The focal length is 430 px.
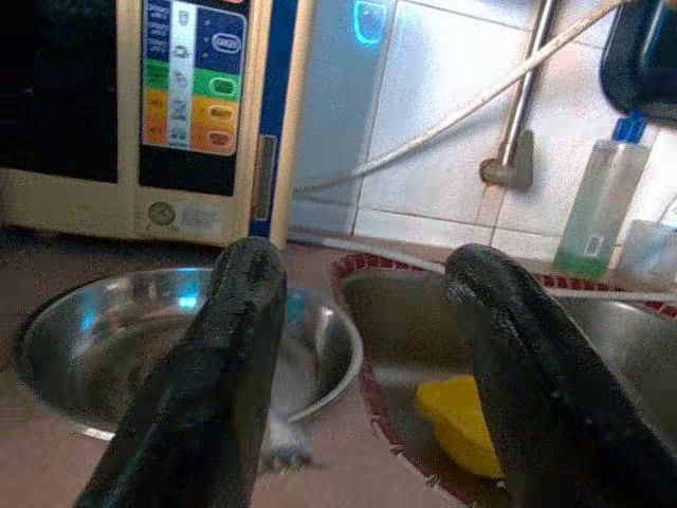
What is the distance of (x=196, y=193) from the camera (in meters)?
0.330

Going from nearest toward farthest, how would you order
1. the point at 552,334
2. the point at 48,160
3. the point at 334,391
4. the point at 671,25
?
the point at 552,334
the point at 334,391
the point at 48,160
the point at 671,25

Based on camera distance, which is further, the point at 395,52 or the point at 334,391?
the point at 395,52

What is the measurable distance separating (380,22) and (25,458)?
489 millimetres

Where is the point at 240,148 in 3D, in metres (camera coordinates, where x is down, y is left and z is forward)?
(-0.083, 0.078, 0.327)

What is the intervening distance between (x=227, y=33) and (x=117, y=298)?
198 millimetres

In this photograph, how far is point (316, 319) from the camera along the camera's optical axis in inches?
10.69

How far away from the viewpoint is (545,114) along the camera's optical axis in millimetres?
531

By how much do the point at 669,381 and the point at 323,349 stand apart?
0.447 metres

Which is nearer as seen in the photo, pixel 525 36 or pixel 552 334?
pixel 552 334

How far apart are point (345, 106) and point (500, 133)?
0.661 ft

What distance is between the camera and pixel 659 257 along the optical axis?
21.24 inches

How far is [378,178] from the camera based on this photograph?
0.519m

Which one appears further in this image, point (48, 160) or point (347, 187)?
point (347, 187)

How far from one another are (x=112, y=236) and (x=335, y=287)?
186 mm

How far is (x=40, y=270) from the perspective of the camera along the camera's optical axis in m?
0.297

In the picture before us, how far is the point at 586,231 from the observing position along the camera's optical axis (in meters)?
0.530

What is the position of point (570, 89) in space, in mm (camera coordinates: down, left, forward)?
(-210, -291, 527)

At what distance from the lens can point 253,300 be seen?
0.074 metres

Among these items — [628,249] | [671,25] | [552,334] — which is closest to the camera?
[552,334]

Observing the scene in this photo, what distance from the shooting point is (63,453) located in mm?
171

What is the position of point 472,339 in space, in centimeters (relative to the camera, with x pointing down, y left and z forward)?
(1.7, -2.7, 8.6)

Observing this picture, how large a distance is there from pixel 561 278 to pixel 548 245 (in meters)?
0.076
